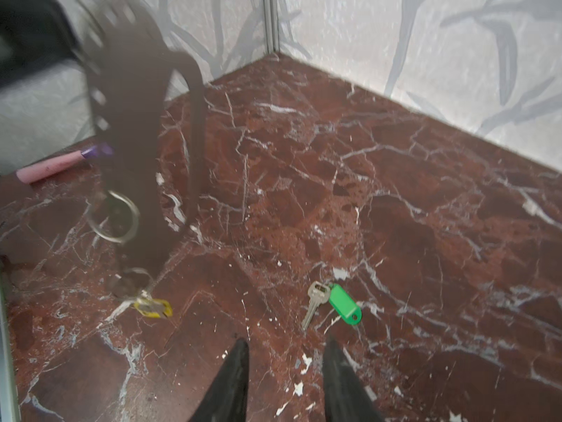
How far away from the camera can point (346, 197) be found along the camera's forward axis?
36.6 centimetres

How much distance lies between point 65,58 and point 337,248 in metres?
0.295

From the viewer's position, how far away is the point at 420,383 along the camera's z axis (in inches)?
8.98

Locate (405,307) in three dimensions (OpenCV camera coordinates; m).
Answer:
(0.142, 0.103, 0.269)

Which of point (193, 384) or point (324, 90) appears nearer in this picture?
point (193, 384)

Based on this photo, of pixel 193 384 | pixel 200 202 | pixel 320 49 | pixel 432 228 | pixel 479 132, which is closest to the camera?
pixel 193 384

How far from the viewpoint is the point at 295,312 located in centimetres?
27.5

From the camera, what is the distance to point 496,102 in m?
0.416

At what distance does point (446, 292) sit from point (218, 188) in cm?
34.4

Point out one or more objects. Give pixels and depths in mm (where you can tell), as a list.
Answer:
- keyring (344,304)
- green-tagged key (319,301): 276 mm

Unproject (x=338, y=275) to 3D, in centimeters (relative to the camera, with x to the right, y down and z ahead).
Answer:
(7.1, 7.6, 29.7)

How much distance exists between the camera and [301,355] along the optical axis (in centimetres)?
24.9

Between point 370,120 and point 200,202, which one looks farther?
point 370,120

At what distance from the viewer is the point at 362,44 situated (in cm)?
54.1

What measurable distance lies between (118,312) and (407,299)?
34.4 cm

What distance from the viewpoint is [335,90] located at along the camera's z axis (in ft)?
1.812

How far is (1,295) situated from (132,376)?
0.721 feet

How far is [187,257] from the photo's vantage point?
0.325 metres
